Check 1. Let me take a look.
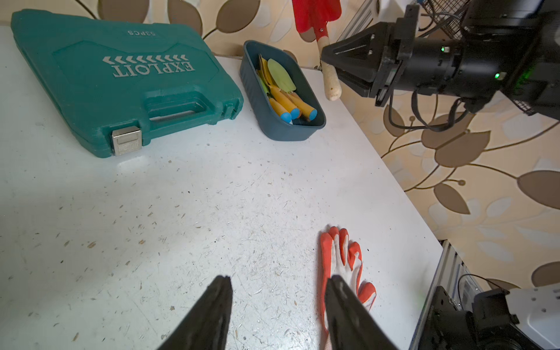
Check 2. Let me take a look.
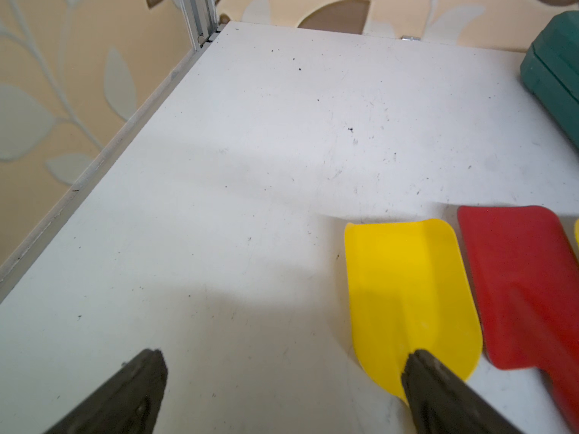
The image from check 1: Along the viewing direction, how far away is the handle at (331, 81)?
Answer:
Approximately 272 millimetres
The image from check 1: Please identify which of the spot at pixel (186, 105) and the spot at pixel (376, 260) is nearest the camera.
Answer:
The spot at pixel (186, 105)
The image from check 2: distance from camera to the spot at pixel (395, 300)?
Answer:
Approximately 145 millimetres
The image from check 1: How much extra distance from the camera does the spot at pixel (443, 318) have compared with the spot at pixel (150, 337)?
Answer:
Approximately 196 millimetres
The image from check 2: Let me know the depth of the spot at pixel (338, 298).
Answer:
Approximately 161 millimetres
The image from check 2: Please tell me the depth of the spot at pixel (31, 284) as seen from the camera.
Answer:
Approximately 170 millimetres
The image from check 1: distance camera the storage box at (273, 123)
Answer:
Approximately 399 millimetres
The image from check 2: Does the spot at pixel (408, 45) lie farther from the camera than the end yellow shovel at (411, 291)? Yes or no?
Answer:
Yes
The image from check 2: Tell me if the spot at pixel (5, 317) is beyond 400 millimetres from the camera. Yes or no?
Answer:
No
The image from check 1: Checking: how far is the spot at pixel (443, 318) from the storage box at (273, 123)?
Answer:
Approximately 511 millimetres
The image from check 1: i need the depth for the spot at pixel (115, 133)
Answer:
Approximately 233 millimetres
